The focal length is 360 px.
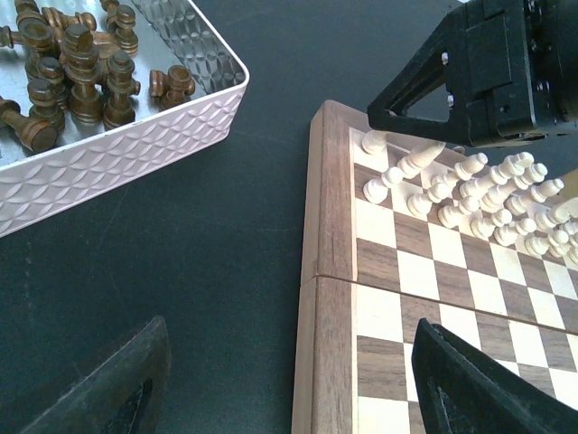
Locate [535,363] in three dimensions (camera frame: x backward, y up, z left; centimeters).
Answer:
(-23.4, -9.6, -16.4)

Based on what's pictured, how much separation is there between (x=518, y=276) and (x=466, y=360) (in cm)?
24.4

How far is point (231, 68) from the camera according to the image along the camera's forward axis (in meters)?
0.215

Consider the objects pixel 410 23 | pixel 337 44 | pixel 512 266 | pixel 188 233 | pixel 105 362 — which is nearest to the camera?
pixel 105 362

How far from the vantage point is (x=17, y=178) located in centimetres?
13.9

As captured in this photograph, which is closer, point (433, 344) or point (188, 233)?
point (433, 344)

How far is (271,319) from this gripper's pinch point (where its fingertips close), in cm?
10.6

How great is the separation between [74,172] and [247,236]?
0.317 ft

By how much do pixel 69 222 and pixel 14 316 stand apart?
0.048 m

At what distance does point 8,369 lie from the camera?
144mm

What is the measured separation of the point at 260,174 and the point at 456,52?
5.25 inches

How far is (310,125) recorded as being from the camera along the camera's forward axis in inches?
11.14

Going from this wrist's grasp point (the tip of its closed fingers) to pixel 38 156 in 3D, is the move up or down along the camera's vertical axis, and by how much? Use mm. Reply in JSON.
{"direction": "up", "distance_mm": 57}

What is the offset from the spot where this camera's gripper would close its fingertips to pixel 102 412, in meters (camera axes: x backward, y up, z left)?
(0.032, -0.002, 0.035)

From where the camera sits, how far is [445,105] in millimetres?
387

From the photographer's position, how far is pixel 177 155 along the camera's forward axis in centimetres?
21.5

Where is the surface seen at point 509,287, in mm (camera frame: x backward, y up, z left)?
(-258, -50, -161)

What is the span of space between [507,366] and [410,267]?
8.8 cm

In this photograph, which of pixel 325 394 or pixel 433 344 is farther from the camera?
pixel 325 394

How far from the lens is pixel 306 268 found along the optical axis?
0.211 m

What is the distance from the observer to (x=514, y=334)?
0.781ft

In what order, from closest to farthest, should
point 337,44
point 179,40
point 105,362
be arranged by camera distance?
point 105,362, point 179,40, point 337,44

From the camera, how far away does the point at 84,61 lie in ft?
0.553

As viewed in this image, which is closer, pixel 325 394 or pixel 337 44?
pixel 325 394

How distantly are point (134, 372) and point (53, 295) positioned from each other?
0.115 meters

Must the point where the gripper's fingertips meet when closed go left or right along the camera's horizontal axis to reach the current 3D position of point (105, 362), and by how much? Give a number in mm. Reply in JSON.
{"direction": "left", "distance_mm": 36}

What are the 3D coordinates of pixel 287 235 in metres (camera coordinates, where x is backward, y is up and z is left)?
(-0.229, -0.011, 0.002)
